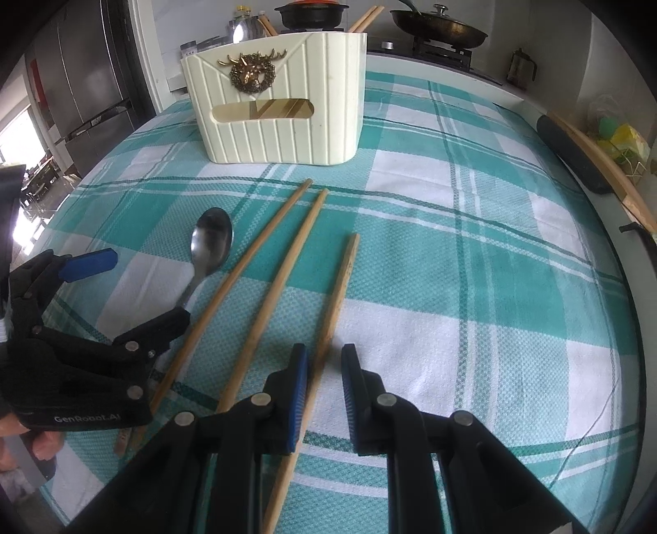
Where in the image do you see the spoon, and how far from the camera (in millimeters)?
(211, 242), 153 millimeters

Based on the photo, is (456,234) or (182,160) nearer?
(456,234)

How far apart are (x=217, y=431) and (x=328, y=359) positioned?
0.072 metres

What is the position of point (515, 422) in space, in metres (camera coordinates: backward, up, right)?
(-0.098, -0.080, 0.111)

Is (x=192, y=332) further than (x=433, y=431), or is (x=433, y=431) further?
(x=192, y=332)

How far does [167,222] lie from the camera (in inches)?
7.36

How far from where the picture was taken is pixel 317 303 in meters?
0.144

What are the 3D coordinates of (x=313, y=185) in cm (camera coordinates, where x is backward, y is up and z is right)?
(-20.1, 8.3, -0.9)

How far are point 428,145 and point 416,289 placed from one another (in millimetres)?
199

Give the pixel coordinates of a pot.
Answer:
[439,24]

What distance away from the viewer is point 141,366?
90 millimetres

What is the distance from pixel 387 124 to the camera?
10.66 inches

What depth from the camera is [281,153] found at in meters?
0.210

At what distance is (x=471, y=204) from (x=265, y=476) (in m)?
0.247

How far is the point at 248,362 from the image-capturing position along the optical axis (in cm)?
12.4

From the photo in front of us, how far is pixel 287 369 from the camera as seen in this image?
0.324ft

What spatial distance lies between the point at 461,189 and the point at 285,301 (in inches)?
7.42

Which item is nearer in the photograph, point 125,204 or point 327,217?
point 327,217

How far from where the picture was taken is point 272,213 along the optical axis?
0.183 meters
